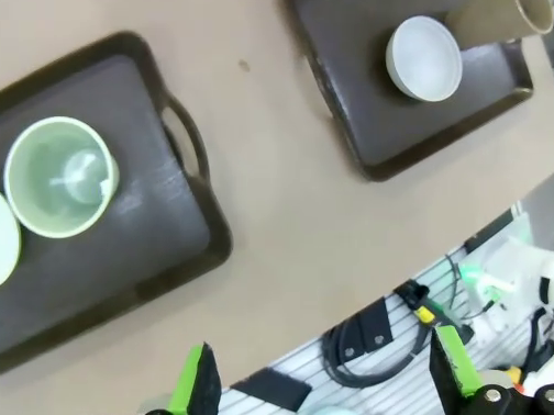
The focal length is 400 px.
- point column 552, row 191 depth estimate: 73.5 inches
- point column 224, row 6 depth value: 17.5 inches
- point column 172, row 143 observed depth: 17.3 inches
- camera-nearest of point column 353, row 30 and point column 509, row 181: Point column 353, row 30
- nearer the camera, point column 76, row 70 or point column 295, row 33: Point column 76, row 70
- dist point column 295, row 33 to point column 172, row 143: 8.2 inches
- dist point column 552, row 191 to point column 224, row 6: 84.8 inches
